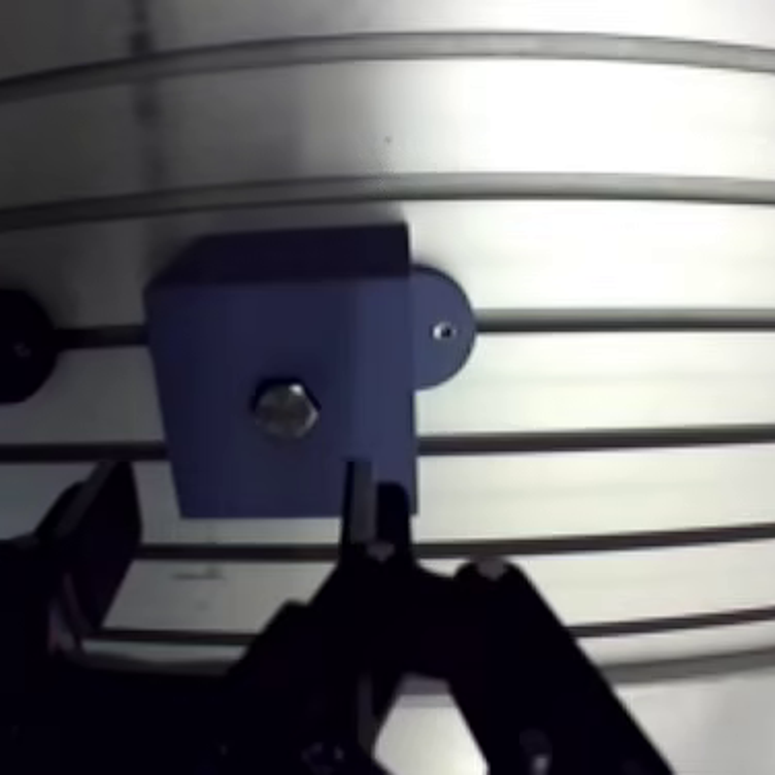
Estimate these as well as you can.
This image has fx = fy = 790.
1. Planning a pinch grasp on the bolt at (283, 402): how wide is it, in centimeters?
approximately 1.9 centimeters
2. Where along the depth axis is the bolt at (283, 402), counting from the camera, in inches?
approximately 8.7 inches
